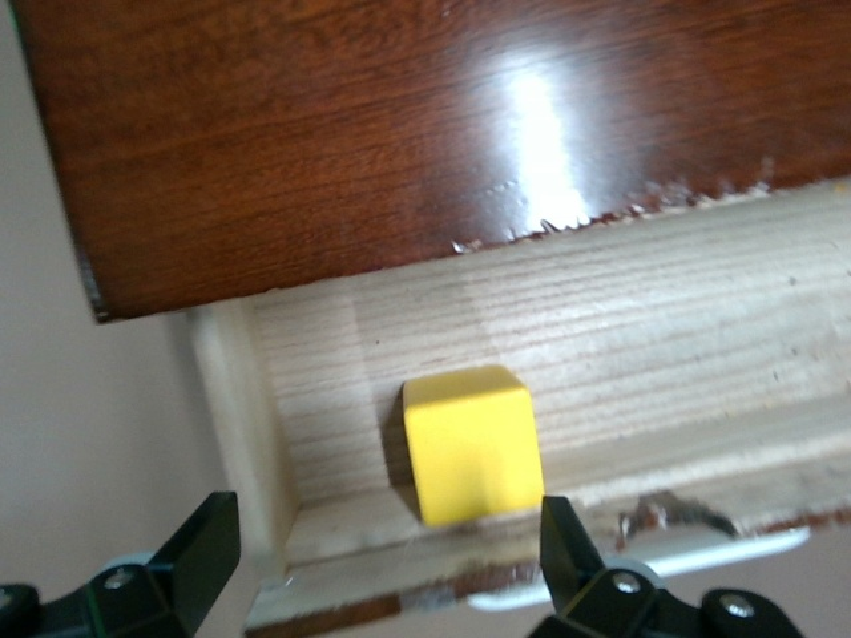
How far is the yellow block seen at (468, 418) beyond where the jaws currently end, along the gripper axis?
The yellow block seen at (468, 418): 0.037 m.
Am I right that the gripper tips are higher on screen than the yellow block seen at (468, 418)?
No.
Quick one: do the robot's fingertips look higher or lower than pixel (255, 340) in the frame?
In the frame, the robot's fingertips appear lower than pixel (255, 340).
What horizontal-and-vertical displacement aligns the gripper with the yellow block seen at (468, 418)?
0.027 m to the right and 0.018 m up in the end effector's frame.
